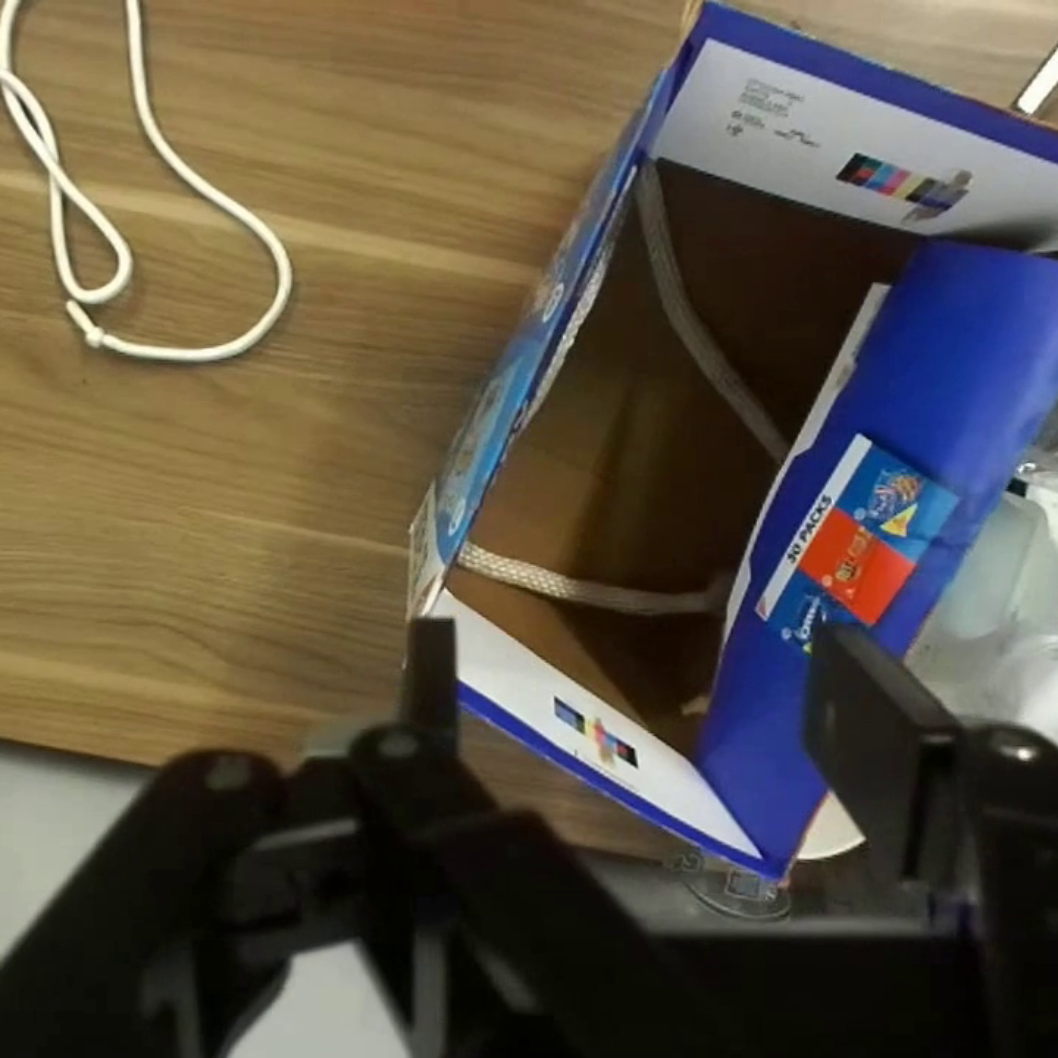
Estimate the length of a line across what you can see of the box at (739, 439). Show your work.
Actual size ≈ 25.1 cm
Endpoints: (554, 761), (941, 90)
Apparent size = sqrt((941 - 554)^2 + (761 - 90)^2) = 775 px
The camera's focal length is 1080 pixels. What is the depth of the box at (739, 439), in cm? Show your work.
Depth = focal length * actual size / apparent size = 1080 * 25.1 / 775 = 35.0 cm
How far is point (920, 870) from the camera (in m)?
0.14
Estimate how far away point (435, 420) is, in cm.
59.6
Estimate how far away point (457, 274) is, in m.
0.58
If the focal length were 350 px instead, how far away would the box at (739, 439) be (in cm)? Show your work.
Depth = focal length * actual size / apparent size = 350 * 25.1 / 775 = 11.3 cm
